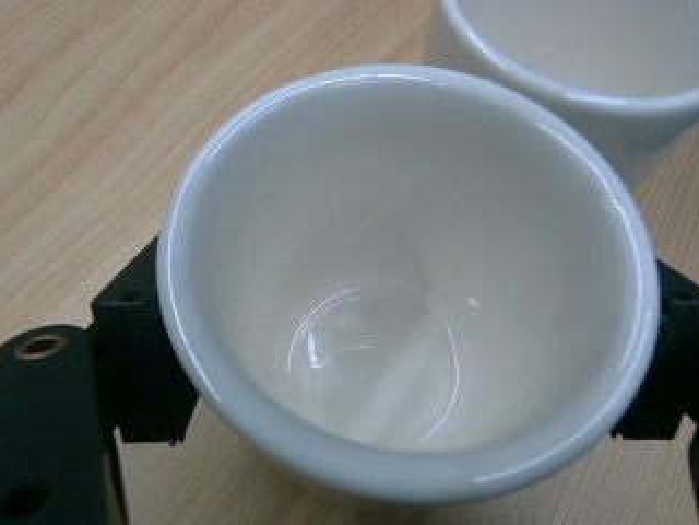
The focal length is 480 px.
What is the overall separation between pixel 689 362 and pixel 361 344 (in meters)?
0.067

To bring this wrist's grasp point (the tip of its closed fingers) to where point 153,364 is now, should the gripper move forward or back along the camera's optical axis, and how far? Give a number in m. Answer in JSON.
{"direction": "back", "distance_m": 0.031}

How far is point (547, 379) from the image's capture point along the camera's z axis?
0.083 meters

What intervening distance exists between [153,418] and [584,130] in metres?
0.092

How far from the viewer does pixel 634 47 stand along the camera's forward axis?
114 millimetres

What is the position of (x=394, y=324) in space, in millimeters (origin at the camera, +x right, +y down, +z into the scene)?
(11, 16, 121)

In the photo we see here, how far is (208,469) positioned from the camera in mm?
115

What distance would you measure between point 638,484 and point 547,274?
0.069m

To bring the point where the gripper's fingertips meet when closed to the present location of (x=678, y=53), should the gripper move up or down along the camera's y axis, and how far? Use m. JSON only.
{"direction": "up", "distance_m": 0.042}

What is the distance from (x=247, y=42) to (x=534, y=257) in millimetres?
150

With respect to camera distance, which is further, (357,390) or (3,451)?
(357,390)

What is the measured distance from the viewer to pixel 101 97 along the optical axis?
6.79 inches

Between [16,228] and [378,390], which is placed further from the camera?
[16,228]

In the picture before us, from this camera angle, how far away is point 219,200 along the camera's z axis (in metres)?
0.087

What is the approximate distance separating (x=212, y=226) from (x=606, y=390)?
2.69 inches

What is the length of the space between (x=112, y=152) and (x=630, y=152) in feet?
0.500

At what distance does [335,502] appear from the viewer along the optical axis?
0.113m

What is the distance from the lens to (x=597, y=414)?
6.4 cm

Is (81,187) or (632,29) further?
(81,187)

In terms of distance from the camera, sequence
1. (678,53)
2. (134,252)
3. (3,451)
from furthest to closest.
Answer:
(134,252) → (678,53) → (3,451)

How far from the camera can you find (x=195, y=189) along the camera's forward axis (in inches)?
3.23

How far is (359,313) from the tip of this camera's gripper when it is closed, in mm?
23

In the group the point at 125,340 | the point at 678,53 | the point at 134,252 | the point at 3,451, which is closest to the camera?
the point at 3,451

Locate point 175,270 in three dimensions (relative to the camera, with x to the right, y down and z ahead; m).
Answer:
(-0.027, 0.001, 0.075)

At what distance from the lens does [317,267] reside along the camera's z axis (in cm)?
11.6

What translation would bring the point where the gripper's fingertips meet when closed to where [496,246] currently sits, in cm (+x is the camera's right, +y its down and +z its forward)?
(2.6, 0.1, -0.6)

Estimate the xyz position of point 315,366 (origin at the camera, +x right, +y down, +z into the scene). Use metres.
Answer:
(-0.008, 0.025, 0.115)
